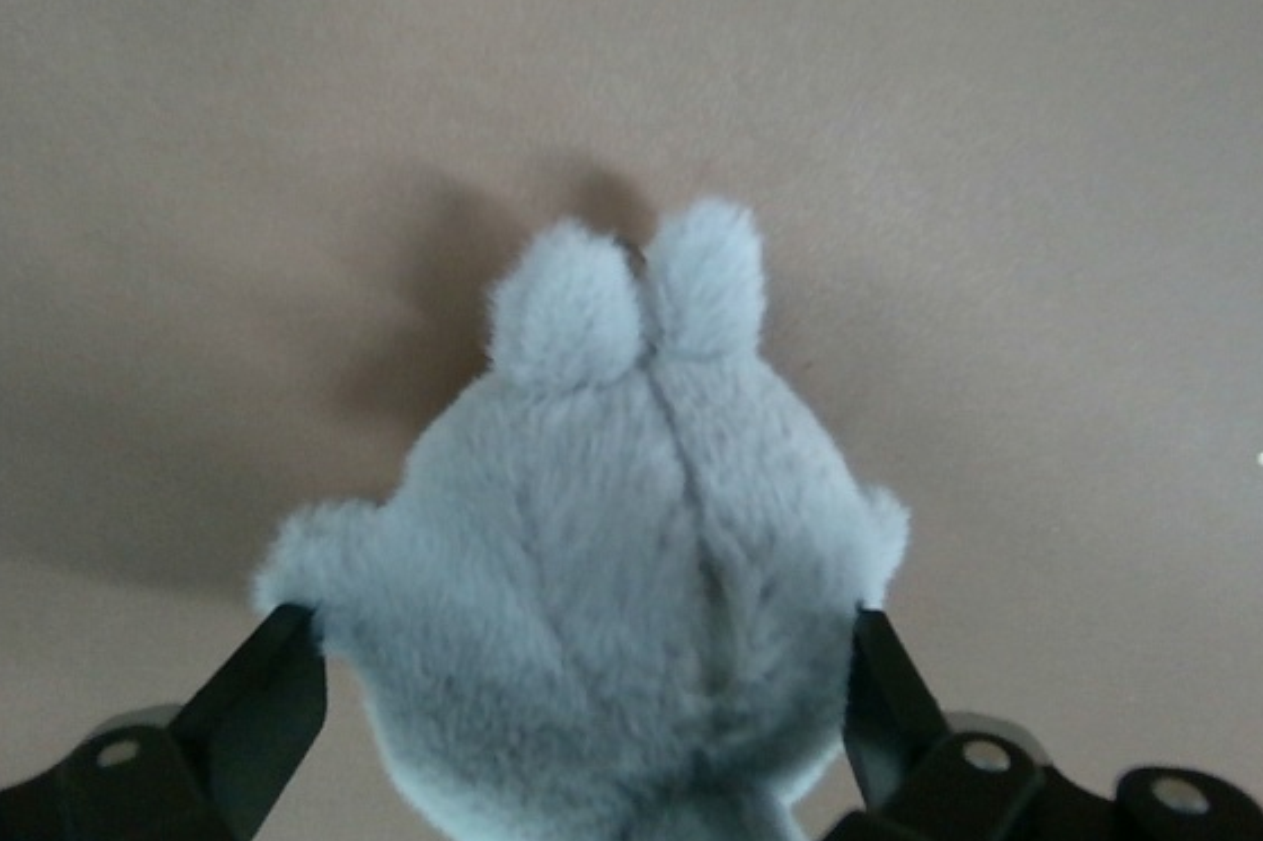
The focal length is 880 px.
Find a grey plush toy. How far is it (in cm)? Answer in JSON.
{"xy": [592, 616], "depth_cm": 12.9}
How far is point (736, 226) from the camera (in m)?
0.144
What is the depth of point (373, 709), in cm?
13.2
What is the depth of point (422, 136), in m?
0.151
